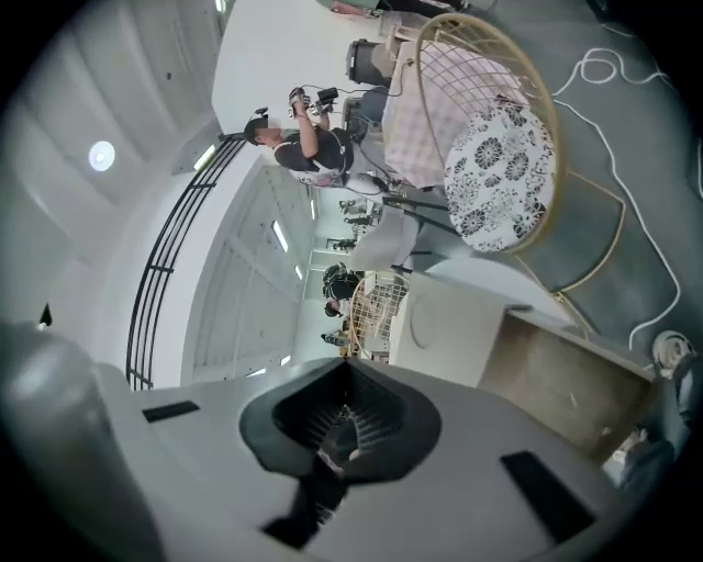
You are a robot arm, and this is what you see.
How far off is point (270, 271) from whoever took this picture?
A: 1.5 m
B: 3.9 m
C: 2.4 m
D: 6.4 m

B

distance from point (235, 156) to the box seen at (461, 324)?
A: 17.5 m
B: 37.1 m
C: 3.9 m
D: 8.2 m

C

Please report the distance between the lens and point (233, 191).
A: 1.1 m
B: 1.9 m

B

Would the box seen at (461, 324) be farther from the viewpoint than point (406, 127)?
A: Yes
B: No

B

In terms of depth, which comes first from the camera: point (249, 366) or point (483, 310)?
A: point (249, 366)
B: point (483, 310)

B

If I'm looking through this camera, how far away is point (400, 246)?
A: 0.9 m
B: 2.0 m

A

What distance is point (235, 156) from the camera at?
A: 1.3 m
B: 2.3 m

B

